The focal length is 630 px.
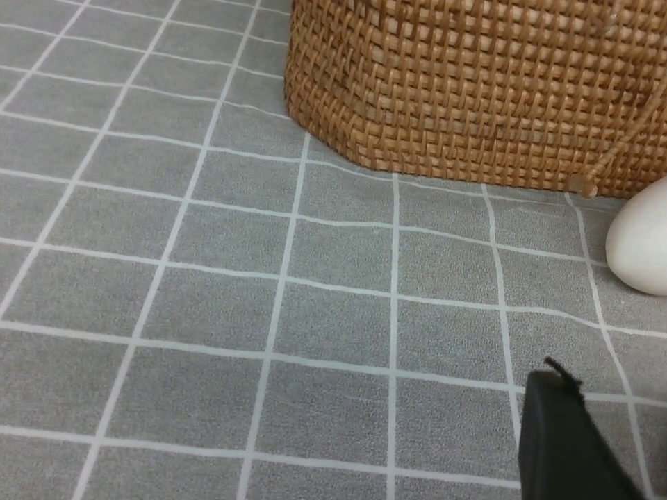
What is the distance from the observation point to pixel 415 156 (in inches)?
12.67

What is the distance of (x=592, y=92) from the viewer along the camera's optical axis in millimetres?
296

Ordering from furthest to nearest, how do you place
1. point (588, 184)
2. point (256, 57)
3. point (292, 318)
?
point (256, 57) → point (588, 184) → point (292, 318)

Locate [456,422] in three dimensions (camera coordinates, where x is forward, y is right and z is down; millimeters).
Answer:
(231, 46, 64)

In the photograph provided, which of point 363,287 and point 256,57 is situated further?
point 256,57

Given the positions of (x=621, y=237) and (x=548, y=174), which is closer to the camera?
(x=621, y=237)

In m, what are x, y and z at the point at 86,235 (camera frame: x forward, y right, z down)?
(0.268, -0.101, -0.006)

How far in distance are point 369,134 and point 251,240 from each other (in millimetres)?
83

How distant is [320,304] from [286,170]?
0.086 metres

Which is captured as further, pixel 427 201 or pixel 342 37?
pixel 427 201

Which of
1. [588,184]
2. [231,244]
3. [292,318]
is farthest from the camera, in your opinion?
[588,184]

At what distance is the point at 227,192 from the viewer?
11.78 inches

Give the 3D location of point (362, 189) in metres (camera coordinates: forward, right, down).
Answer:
(0.316, 0.015, -0.031)

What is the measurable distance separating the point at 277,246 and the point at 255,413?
0.082 meters

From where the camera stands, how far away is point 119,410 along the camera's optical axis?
216 millimetres

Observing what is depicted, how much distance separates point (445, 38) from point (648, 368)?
16.9 centimetres

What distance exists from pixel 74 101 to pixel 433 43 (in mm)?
183

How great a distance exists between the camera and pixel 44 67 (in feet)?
1.136

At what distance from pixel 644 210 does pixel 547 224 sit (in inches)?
1.96

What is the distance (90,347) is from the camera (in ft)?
0.759

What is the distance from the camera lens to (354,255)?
0.283m

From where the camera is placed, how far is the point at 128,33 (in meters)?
0.382

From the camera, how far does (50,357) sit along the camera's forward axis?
0.226 metres
